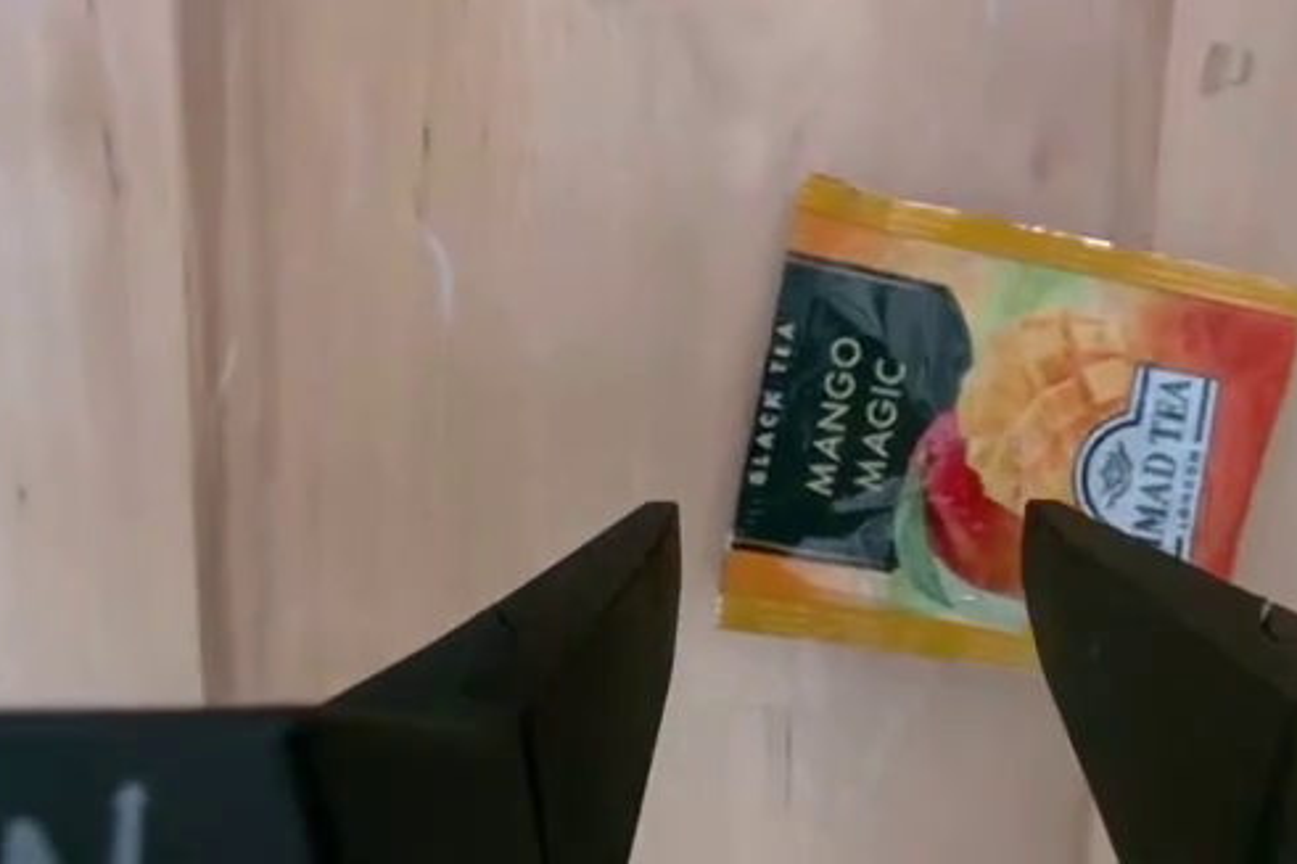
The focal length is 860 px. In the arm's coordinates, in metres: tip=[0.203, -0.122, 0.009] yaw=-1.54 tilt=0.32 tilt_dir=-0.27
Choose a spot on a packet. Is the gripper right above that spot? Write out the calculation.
Packet: at (1015, 363)
Spot straight below the gripper: (836, 520)
Gap right in the picture ≈ 0.026 m
Gap up in the picture ≈ 0.023 m
Picture right, in the arm's axes = (cos(yaw), sin(yaw)) = (cos(-1.54), sin(-1.54)) = (0.031, -1.000)
Picture up, in the arm's axes = (-sin(yaw), cos(yaw)) = (1.000, 0.031)
Move = gap right * picture right + gap up * picture up = 0.026 * (0.031, -1.000) + 0.023 * (1.000, 0.031) = (0.024, -0.025) m
New position = tip + move = (0.203, -0.122) + (0.024, -0.025) = (0.227, -0.147) m
Length of the move = sqrt(0.024^2 + (-0.025)^2) = 0.035 m
Lined up (within 0.02 m)? 0.035 >= 0.02, so no
